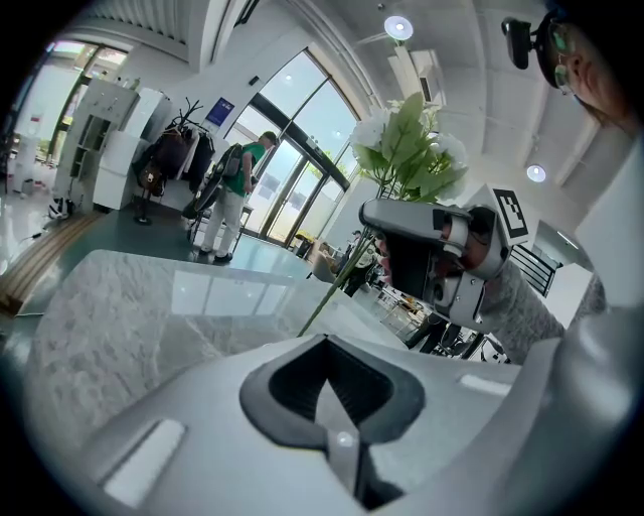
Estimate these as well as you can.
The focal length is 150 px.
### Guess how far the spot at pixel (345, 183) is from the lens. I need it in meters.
4.369

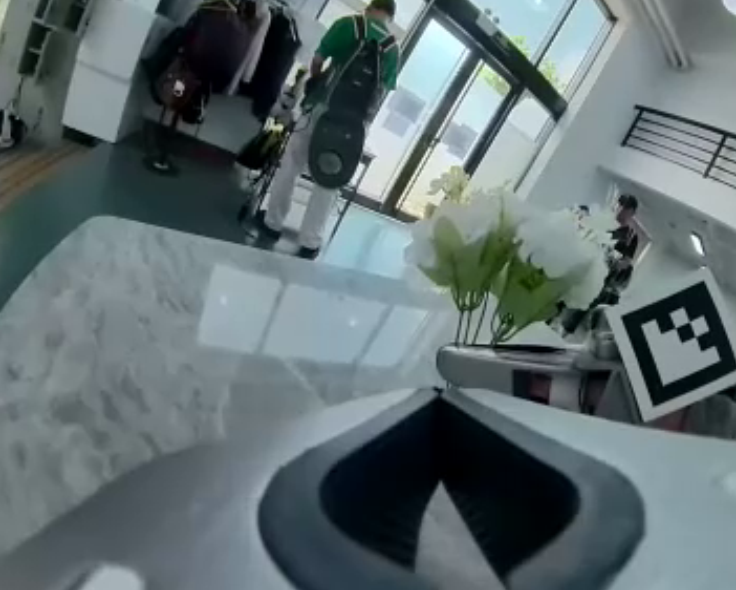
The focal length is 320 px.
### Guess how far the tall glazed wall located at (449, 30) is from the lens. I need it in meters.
2.672

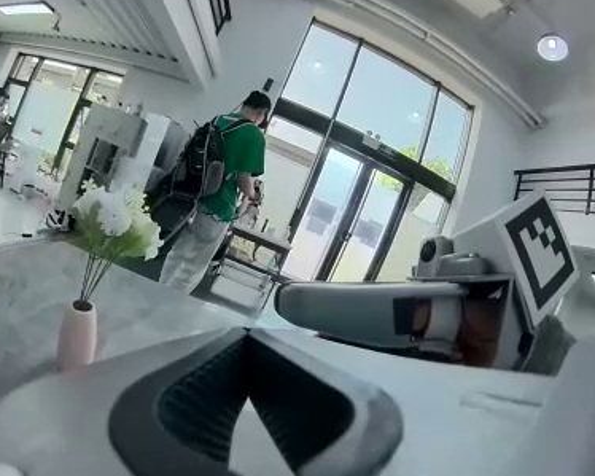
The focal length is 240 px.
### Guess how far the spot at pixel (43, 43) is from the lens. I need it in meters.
1.984

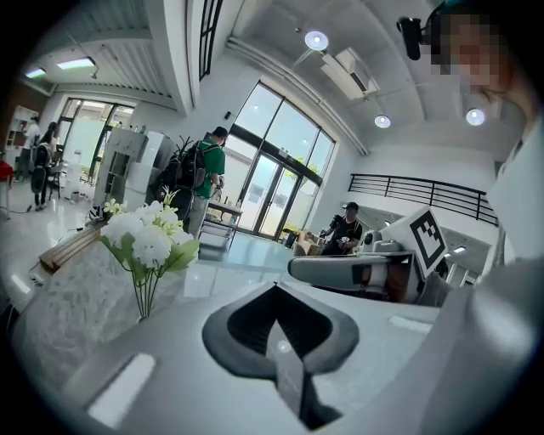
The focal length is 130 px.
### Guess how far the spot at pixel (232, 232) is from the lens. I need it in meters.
2.790

